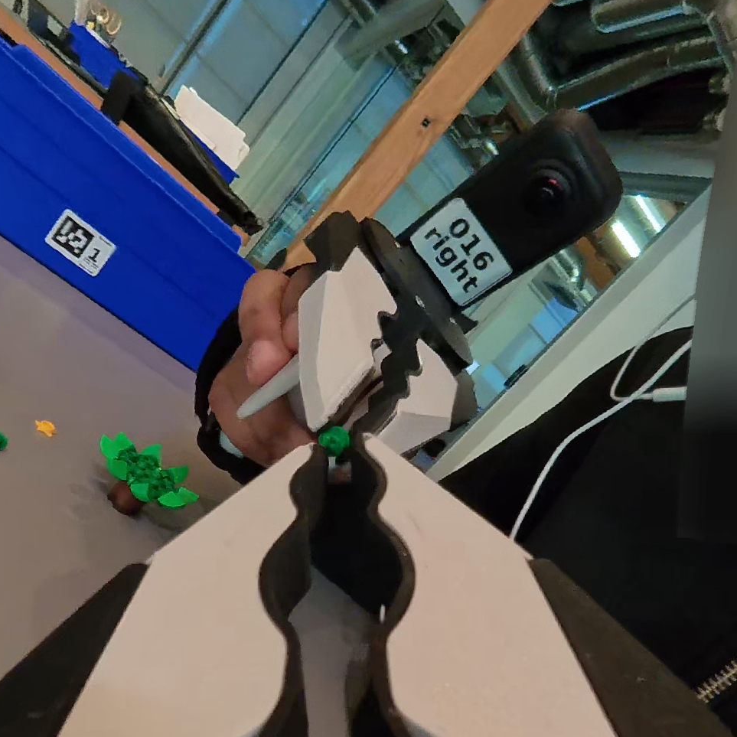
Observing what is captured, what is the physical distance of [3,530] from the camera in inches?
8.10

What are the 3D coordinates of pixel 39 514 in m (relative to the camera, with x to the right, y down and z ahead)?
(-0.128, 0.059, 0.227)

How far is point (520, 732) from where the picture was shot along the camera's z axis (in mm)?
63

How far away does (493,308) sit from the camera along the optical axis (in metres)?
4.678

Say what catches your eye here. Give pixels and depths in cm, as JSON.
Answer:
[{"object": "small leafy plant build", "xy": [145, 474], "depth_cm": 27.4}, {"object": "blue bin", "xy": [57, 184], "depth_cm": 46.6}]

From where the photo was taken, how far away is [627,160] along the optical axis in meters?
4.030

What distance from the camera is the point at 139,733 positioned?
2.38 inches

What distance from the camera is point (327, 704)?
0.257 meters

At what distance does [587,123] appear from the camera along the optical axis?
0.263m

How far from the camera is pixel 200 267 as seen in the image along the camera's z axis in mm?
512

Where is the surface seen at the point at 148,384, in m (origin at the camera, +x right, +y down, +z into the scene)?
(-0.157, 0.019, 0.436)
